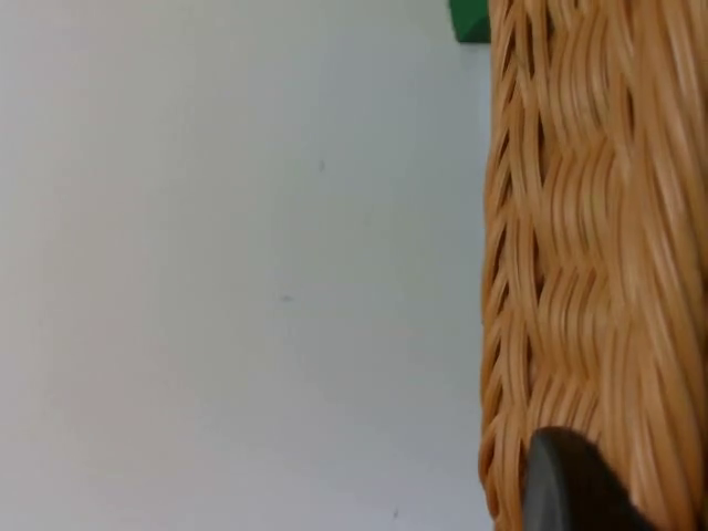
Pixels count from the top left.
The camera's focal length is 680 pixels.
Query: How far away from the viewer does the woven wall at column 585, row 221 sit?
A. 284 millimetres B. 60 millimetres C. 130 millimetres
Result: C
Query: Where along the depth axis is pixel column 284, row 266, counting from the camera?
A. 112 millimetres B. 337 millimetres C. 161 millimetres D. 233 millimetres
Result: B
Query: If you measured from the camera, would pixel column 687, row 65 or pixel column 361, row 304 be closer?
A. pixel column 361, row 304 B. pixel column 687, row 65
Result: B
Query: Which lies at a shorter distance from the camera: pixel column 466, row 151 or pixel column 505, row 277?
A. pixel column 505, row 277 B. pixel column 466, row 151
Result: A
